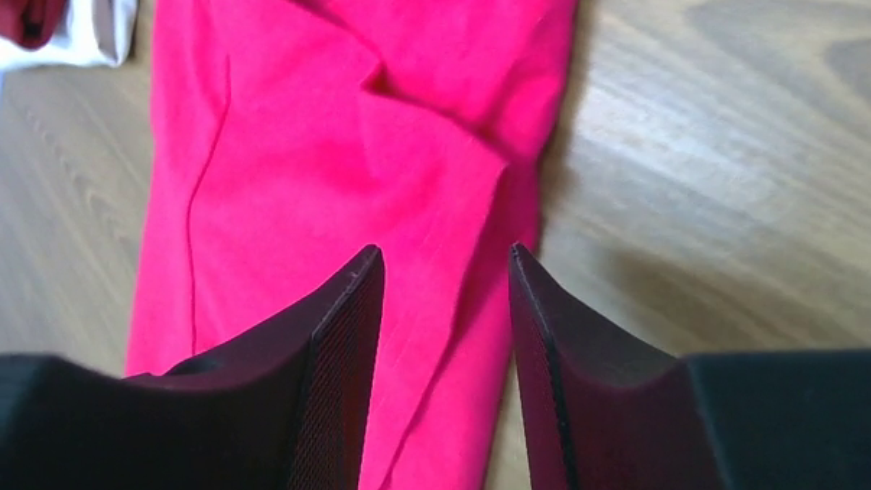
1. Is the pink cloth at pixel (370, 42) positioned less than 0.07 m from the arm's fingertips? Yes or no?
No.
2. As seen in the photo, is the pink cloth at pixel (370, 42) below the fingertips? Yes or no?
No.
